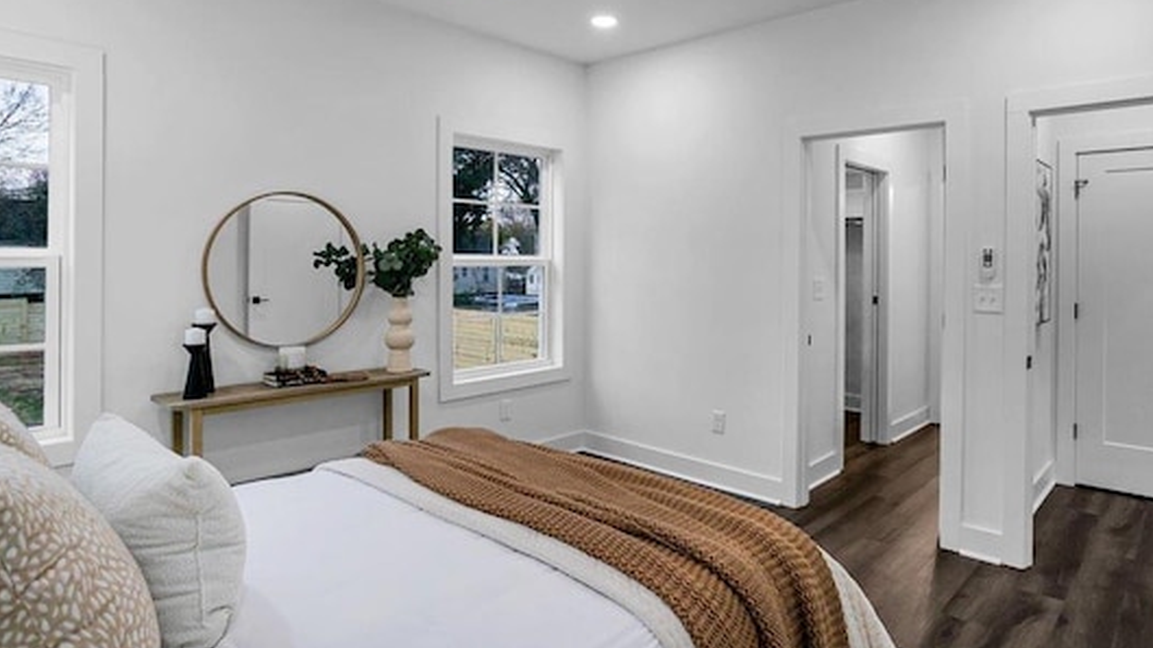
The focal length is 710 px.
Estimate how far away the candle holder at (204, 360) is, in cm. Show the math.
Edges: (203, 321), (209, 395)
Actual size ≈ 31.5 cm
Size in the image = √((209 − 203)² + (395 − 321)²) = 74 px
Distance from the camera = focal length × actual size / size in the image = 710 × 31.5 / 74 = 302.2 cm
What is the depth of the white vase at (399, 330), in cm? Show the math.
Edges: (399, 297), (399, 372)
Actual size ≈ 39.3 cm
Size in the image = 372 − 297 = 75 px
Distance from the camera = focal length × actual size / size in the image = 710 × 39.3 / 75 = 372.0 cm
